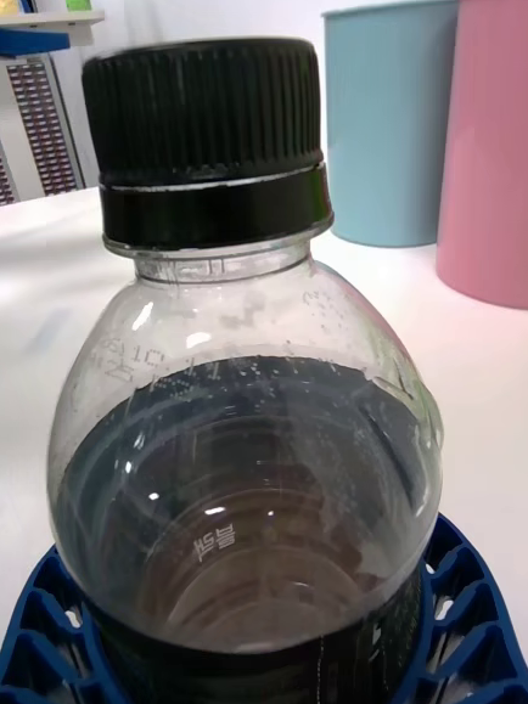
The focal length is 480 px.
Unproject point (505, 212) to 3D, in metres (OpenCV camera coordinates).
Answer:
(0.183, -0.106, 0.360)

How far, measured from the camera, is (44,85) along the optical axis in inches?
110.05

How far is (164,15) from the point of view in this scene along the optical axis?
1.19 m

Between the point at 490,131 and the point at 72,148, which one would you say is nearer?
the point at 490,131

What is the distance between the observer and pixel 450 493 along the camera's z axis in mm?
241

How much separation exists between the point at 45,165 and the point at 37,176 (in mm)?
2013

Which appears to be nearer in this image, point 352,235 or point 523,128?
point 523,128

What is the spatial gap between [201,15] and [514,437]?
1128 mm

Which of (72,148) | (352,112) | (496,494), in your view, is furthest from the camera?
(72,148)

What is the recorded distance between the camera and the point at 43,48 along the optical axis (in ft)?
1.39

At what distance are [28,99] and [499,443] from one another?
3397 mm

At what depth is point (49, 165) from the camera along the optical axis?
119.69 inches

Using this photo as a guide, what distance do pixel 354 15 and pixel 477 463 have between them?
394 mm

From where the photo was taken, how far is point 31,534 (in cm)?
23.7

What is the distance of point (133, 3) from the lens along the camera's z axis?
136.1 centimetres

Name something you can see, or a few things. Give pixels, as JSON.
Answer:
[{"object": "ridged black cap", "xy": [206, 113]}]

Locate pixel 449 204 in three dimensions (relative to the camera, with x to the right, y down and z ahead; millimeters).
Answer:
(158, -125, 406)

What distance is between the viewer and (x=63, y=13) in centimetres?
115.6
